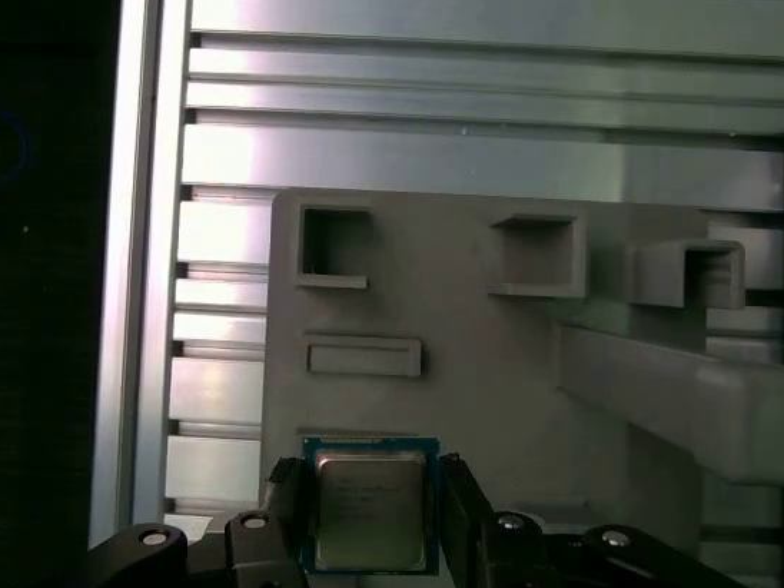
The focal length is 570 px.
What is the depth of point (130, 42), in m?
0.293
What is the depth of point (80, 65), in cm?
115.6
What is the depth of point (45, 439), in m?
1.136
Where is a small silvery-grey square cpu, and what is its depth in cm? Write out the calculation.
Pixel: (372, 491)
Edges: (318, 510), (424, 510)
Size in the image = 424 - 318 = 106 px
Actual size ≈ 2.7 cm
Distance from the camera = focal length × actual size / size in the image = 570 × 2.7 / 106 = 14.5 cm
